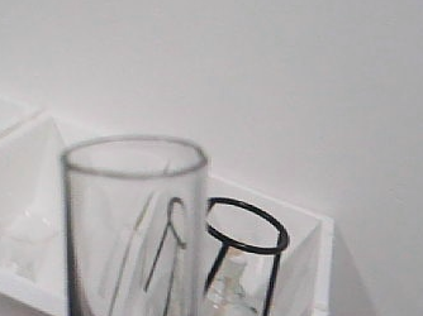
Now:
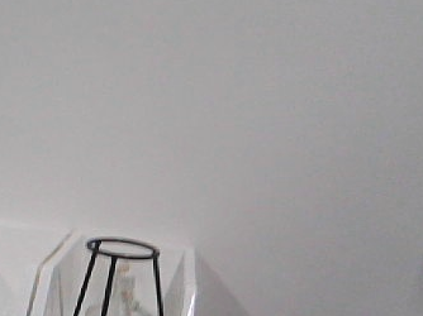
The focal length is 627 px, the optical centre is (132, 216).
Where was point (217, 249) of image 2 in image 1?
[362, 230]
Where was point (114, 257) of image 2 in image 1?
[228, 242]
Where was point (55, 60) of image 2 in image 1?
out of view
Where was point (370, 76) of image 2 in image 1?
out of view
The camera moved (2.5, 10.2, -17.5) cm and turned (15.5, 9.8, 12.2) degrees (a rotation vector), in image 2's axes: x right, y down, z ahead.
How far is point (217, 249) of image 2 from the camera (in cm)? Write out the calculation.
Same point in image 1: (362, 230)
Lens distortion: small
Corrected for the turn = (362, 230) rotated by (-15.5, -9.8, -12.2) degrees = (268, 361)
Disparity in y = 361 - 249 = 112 px
Pixels from centre = 361 - 216 = 145 px
Depth = (focal length · move down - pixels from centre · move ahead) / disparity = (627 · 10.2 - 145 · (-17.5)) / 112 = (6395.4 - (-2537.5)) / 112 = 8932.9 / 112 = 79.8 cm
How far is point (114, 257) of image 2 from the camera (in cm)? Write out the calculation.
Same point in image 1: (228, 242)
Lens distortion: small
Corrected for the turn = (228, 242) rotated by (-15.5, -9.8, -12.2) degrees = (144, 405)
Disparity in y = 405 - 257 = 148 px
Pixels from centre = 405 - 216 = 189 px
Depth = (focal length · move down - pixels from centre · move ahead) / disparity = (627 · 10.2 - 189 · (-17.5)) / 148 = (6395.4 - (-3307.5)) / 148 = 9702.9 / 148 = 65.6 cm
